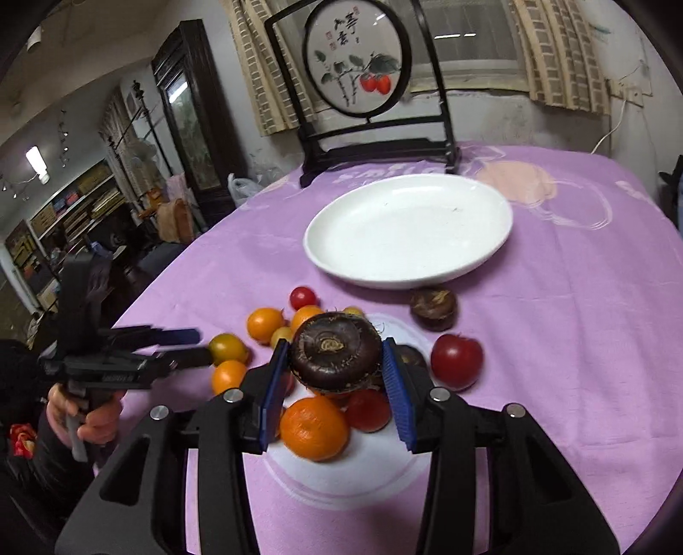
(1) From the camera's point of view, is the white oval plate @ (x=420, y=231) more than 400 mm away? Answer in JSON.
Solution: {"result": false}
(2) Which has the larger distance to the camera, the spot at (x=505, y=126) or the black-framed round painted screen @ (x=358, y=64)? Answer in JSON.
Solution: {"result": "spot at (x=505, y=126)"}
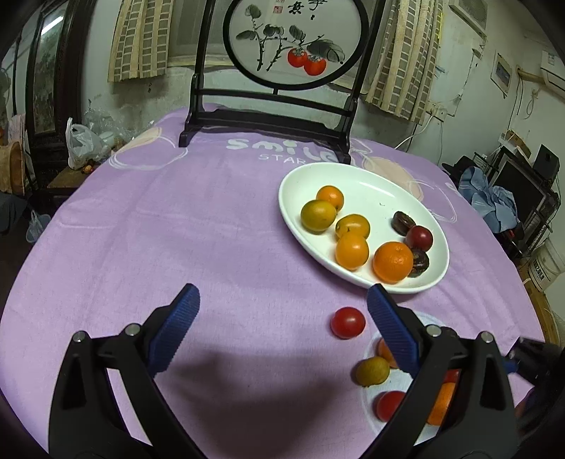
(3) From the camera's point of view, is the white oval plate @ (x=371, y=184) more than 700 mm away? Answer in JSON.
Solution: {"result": false}
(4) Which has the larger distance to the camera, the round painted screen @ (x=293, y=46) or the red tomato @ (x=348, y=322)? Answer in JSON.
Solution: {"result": "round painted screen"}
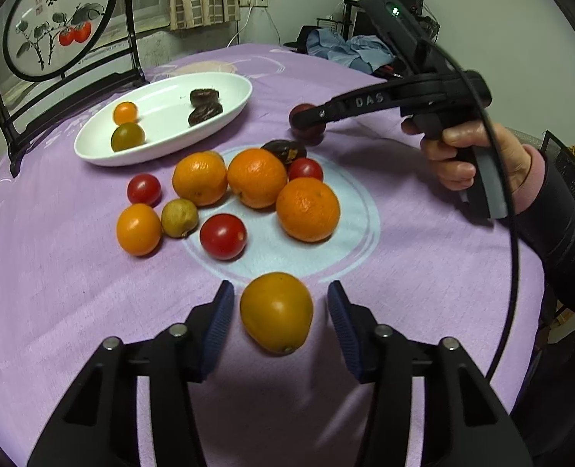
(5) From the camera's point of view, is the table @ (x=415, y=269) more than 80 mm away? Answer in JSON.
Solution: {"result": true}
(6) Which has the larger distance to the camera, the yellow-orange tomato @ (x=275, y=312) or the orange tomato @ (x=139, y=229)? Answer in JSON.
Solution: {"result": "orange tomato"}
